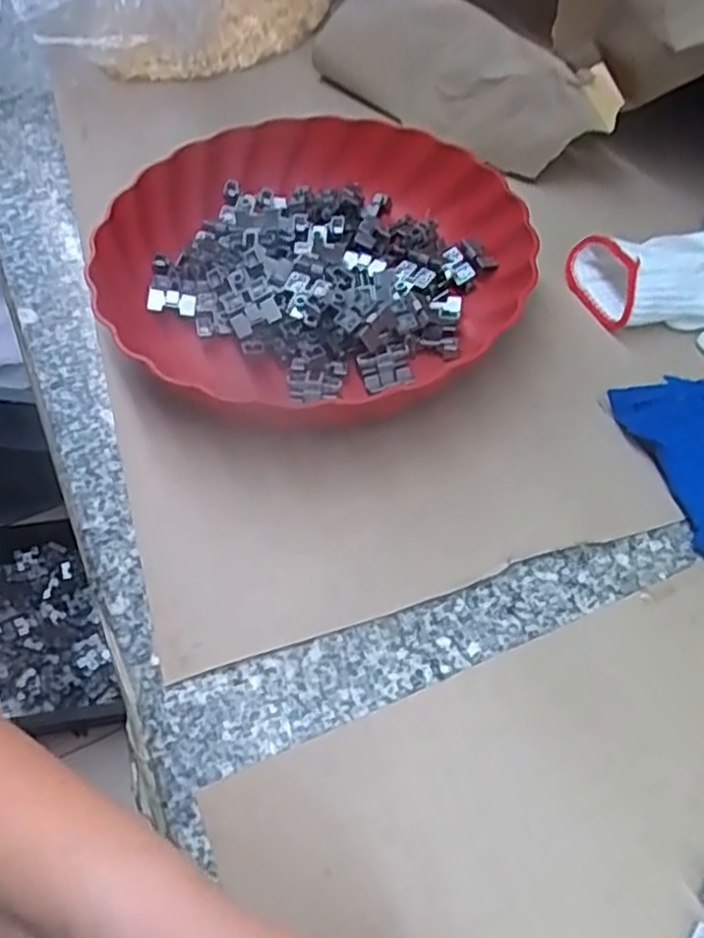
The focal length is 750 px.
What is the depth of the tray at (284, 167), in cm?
44.9
